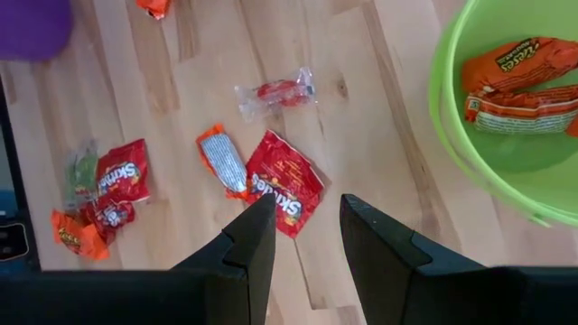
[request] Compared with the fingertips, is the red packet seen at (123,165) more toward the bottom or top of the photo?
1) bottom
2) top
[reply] 2
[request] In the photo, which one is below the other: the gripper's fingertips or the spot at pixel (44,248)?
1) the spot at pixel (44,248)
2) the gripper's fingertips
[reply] 1
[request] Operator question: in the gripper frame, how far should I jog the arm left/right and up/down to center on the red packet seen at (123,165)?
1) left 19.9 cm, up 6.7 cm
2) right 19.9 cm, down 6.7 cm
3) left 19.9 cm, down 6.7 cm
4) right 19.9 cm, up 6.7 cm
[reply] 3
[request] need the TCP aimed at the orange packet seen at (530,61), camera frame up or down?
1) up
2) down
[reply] 1
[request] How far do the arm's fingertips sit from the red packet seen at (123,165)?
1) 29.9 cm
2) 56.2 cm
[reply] 1
